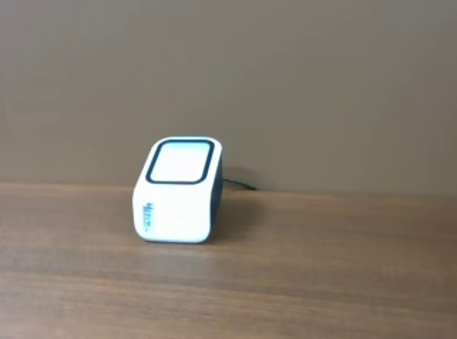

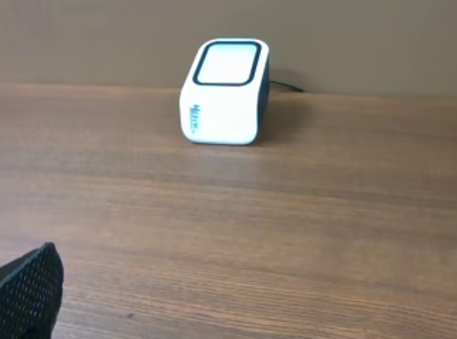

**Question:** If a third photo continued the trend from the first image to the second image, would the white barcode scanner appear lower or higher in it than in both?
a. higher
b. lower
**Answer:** a

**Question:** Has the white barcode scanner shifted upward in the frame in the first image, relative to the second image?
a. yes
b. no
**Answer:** b

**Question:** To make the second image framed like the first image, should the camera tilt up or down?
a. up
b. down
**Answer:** a

